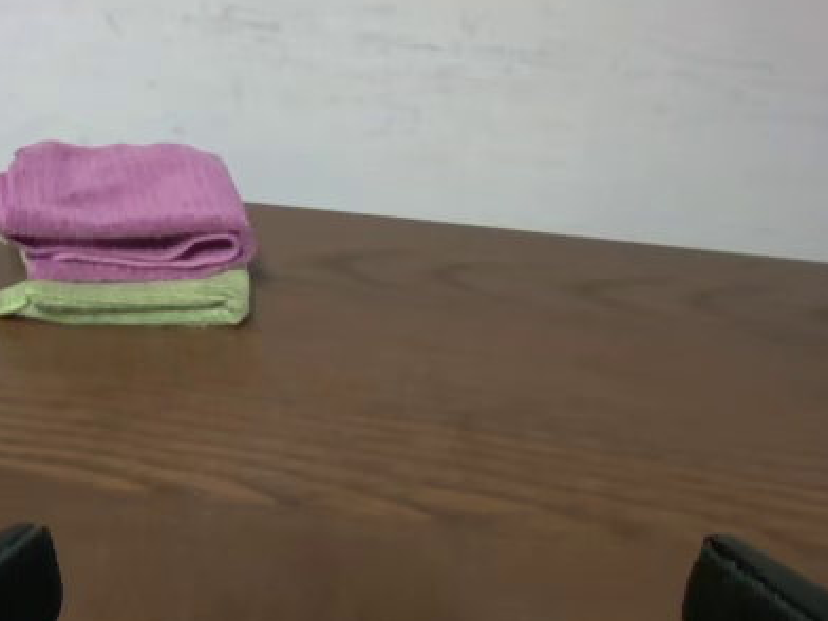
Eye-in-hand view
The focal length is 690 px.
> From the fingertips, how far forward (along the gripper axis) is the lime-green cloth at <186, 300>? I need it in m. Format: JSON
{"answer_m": 0.328}
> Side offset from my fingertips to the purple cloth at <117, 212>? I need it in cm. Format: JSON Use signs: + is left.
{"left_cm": 15.8}
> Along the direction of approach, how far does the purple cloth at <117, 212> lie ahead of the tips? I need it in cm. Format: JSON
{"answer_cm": 34.6}
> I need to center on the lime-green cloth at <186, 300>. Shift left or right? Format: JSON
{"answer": "left"}
